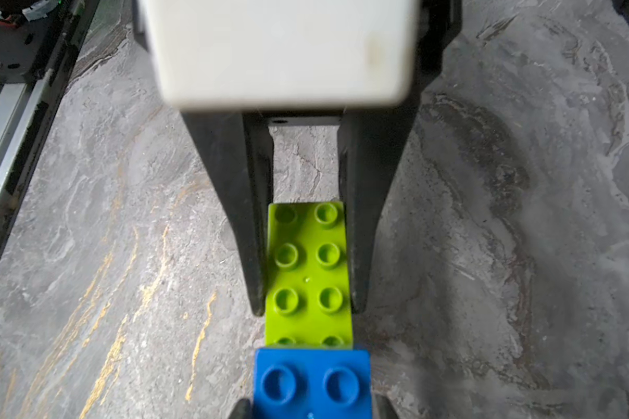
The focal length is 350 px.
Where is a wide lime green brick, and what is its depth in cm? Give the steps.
Pixel: (307, 312)
Edges: (268, 275), (347, 275)
Span in the image = 347 - 268 = 79 px
Physical span ≈ 3.0 cm
Depth = focal length * physical span / span in the image = 350 * 3.0 / 79 = 13.3 cm
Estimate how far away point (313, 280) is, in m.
0.13
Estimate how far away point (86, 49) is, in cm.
34.7
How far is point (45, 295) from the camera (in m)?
0.24
